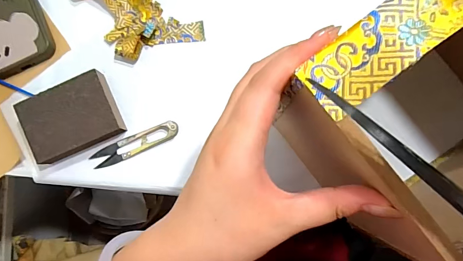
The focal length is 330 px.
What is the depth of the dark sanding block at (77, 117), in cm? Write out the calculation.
Edges: (24, 136), (113, 97)
Actual span ~ 10.4 cm
Apparent span = sqrt((113 - 24)**2 + (136 - 97)**2) = 97 px
Depth = focal length * actual span / apparent span = 330 * 10.4 / 97 = 35.4 cm
